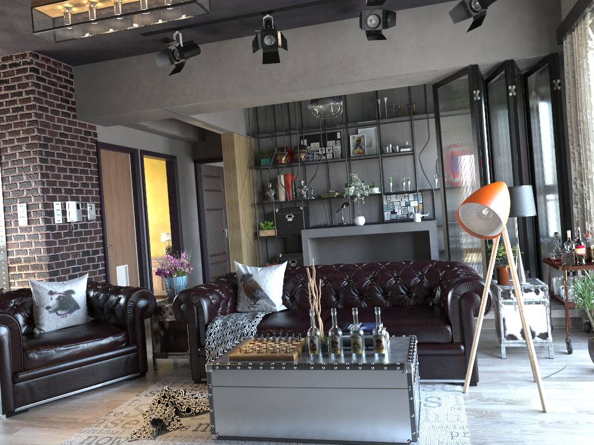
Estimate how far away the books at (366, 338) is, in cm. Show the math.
Endpoints: (342, 339), (388, 338)
Real size ≈ 29.7 cm
Size in the image = √((388 − 342)² + (339 − 338)²) = 46 px
Focal length ≈ 510 px
Distance from the camera = focal length × real size ÷ size in the image = 510 × 29.7 ÷ 46 = 329.3 cm
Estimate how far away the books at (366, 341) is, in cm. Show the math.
Endpoints: (343, 346), (388, 347)
Real size ≈ 29.4 cm
Size in the image = √((388 − 343)² + (347 − 346)²) = 45 px
Distance from the camera = focal length × real size ÷ size in the image = 510 × 29.4 ÷ 45 = 333.2 cm
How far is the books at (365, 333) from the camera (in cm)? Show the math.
Endpoints: (343, 334), (388, 332)
Real size ≈ 29.3 cm
Size in the image = √((388 − 343)² + (334 − 332)²) = 45 px
Distance from the camera = focal length × real size ÷ size in the image = 510 × 29.3 ÷ 45 = 332.1 cm
